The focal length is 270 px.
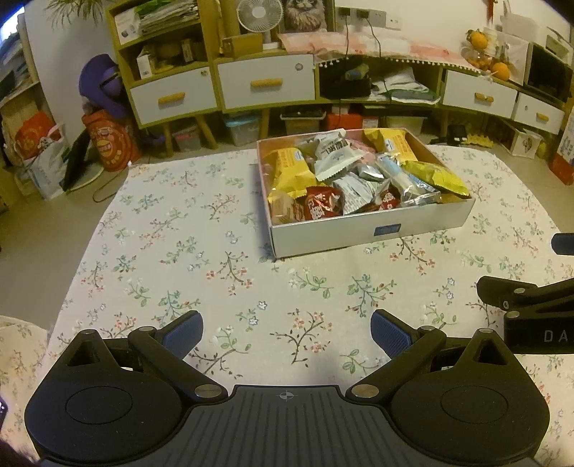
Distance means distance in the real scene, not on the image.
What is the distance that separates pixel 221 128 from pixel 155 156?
1.188 feet

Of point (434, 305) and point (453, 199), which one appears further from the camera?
point (453, 199)

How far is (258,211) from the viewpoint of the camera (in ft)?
1.15

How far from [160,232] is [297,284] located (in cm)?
20.7

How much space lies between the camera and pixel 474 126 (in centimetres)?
111.9

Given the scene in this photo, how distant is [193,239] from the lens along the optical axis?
1.068ft

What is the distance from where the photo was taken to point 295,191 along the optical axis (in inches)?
12.97

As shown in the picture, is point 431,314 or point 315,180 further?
point 315,180

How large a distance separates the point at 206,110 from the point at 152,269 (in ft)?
2.98

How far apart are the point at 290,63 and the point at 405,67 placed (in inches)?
19.94

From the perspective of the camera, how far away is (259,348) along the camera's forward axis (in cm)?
22.9

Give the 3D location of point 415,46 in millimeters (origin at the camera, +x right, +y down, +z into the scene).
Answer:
(536, -848, 790)

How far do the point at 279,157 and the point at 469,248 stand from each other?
0.28 metres

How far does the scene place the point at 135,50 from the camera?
2.476 ft

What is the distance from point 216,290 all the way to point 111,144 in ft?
4.05

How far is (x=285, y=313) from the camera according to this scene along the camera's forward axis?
0.822ft

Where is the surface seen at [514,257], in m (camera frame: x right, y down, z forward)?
(0.299, 0.011, 0.261)

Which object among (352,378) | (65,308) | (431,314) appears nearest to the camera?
(352,378)

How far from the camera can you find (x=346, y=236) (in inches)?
11.03

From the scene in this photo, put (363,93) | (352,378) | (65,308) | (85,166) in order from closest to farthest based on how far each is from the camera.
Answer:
1. (352,378)
2. (65,308)
3. (363,93)
4. (85,166)

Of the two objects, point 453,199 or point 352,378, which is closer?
point 352,378

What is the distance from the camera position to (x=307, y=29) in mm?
908

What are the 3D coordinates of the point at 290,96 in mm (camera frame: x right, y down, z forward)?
(7, -601, 943)
